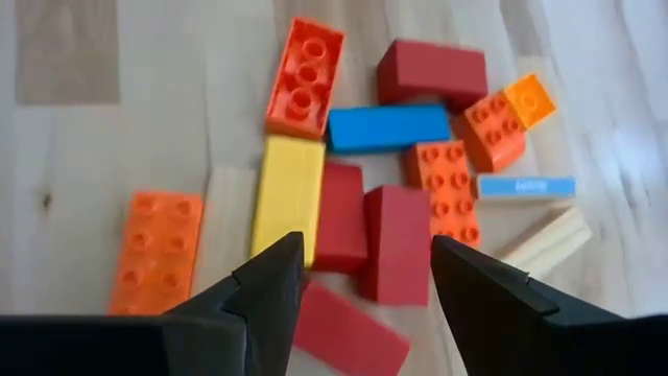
The axial distance from the jaws to the red block seen at x=341, y=255 is 2in.
The Euclidean distance from the gripper fingertips to the long blue block seen at x=370, y=130 is 4in.
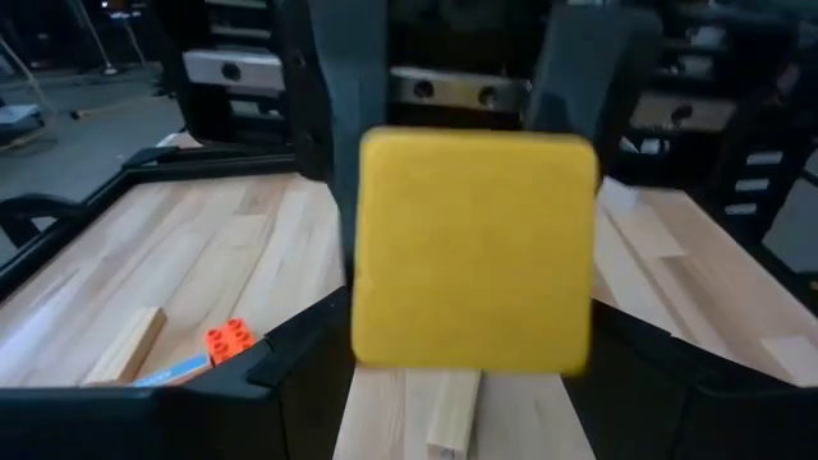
The axial distance from the jaws to the orange studded block seen at x=228, y=339 is 7in.
The Euclidean distance from the gripper fingertips to the yellow block seen at x=476, y=254 is 2in.
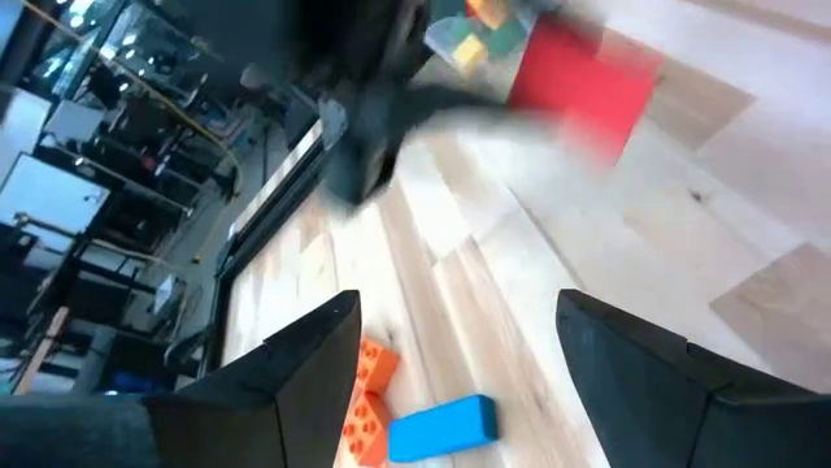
The axial distance from the jaws to the blue block seen at x=451, y=428 is 4in.
